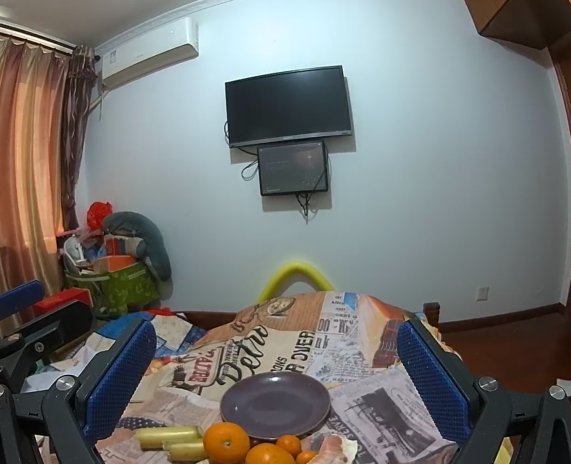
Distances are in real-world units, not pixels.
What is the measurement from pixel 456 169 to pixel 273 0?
5.516ft

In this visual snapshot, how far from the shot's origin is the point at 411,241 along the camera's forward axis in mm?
1623

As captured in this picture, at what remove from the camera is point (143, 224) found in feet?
5.758

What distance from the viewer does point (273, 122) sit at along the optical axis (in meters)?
1.600

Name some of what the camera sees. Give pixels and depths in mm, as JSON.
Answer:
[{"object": "empty dark purple plate", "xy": [275, 405], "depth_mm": 455}, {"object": "cloth-covered table", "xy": [330, 330], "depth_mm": 758}]

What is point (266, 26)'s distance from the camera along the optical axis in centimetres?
159.3

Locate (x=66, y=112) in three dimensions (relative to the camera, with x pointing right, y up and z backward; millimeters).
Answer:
(-1705, 967, -1637)

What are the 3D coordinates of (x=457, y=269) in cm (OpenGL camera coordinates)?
(110.0, -22.7, -159.0)

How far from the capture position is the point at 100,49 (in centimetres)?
180.1

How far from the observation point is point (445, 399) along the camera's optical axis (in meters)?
0.071

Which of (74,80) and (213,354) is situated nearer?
(213,354)

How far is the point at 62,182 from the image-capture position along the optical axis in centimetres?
170.9

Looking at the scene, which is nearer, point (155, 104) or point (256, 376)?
point (256, 376)

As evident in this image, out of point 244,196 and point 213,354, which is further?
point 244,196

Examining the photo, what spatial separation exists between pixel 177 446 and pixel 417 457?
35.4 centimetres

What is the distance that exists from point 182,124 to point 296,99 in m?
0.793

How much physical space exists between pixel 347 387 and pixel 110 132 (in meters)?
2.347

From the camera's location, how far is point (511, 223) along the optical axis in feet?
4.850
